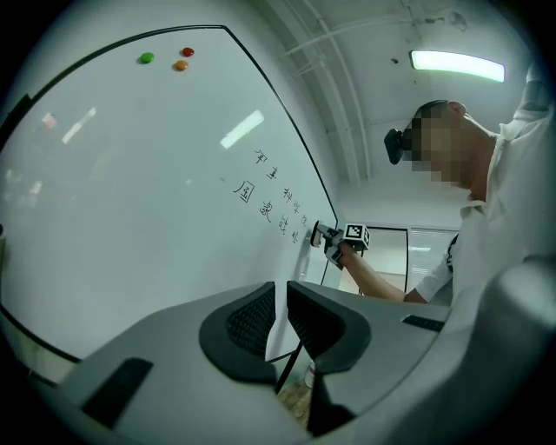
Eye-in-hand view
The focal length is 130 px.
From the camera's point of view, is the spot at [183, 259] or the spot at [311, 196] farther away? The spot at [311, 196], by depth.
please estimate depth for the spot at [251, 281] 32.2 cm or so.
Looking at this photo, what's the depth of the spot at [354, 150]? The depth is 176.2 cm.
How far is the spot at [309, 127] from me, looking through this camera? Depth: 141.0 cm.
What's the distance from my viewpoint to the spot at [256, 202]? 33.4 cm, roughly.
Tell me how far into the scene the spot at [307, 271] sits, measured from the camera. Approximately 57.6 cm.
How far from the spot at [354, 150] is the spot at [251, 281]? Estimated: 227.8 cm.
